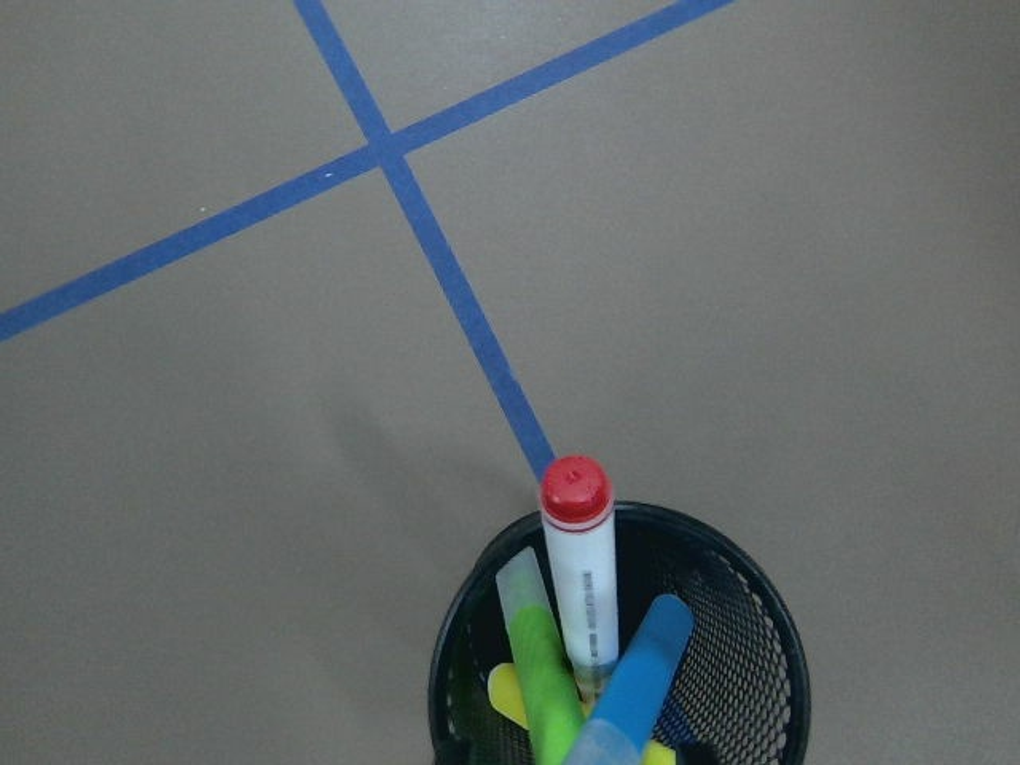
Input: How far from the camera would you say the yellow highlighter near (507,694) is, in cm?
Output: 22.0 cm from the camera.
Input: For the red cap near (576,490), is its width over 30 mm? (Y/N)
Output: N
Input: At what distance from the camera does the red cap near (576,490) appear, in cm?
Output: Approximately 14.9 cm.
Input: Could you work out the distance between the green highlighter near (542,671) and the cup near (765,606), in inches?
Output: Best guess: 2.5 in.
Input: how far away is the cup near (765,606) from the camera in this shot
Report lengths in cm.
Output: Its depth is about 18.0 cm.
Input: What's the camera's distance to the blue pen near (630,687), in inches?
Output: About 7.5 in from the camera.
